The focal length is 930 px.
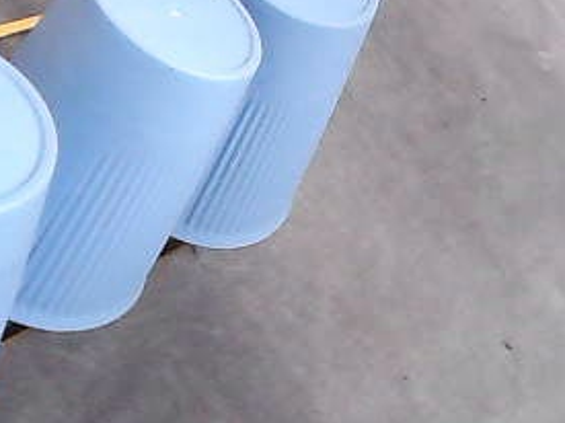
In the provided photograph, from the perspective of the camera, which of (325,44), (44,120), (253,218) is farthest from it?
(253,218)

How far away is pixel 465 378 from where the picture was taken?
46.4 centimetres

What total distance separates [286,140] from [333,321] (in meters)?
0.13

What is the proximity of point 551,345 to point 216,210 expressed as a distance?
251 mm

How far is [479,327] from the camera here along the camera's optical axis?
0.49 m

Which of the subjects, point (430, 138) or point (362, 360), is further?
point (430, 138)

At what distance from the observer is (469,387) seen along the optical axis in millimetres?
463

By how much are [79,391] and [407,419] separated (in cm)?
15.9

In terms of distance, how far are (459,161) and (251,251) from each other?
0.600 feet

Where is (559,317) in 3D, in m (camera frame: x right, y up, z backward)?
(0.157, -0.060, -0.532)

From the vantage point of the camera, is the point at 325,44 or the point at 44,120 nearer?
the point at 44,120

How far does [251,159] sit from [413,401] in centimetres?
17.0

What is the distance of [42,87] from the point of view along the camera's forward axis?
261 millimetres

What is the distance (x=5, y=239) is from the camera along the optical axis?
207 mm

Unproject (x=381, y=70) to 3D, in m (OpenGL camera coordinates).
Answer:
(0.060, 0.086, -0.574)

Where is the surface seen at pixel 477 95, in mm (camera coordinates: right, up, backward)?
(127, 76, -616)

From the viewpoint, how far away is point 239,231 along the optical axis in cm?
36.3

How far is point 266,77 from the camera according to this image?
1.020 feet

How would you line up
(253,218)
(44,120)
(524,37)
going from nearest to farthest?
(44,120), (253,218), (524,37)

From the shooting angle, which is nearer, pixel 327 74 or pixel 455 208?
pixel 327 74

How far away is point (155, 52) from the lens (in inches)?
9.86

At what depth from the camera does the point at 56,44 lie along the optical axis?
25.7 cm

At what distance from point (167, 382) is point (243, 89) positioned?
5.88 inches
